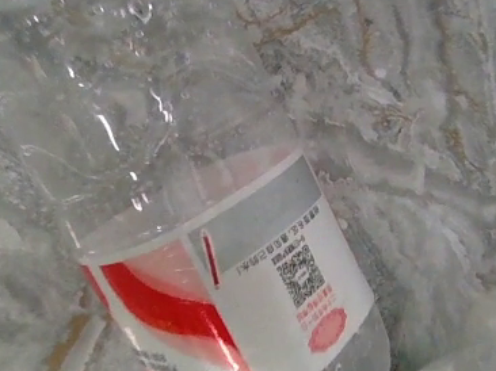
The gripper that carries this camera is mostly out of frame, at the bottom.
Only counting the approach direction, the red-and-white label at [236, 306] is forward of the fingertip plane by 1.1 inches.
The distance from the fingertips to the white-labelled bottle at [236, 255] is 1.3 inches.
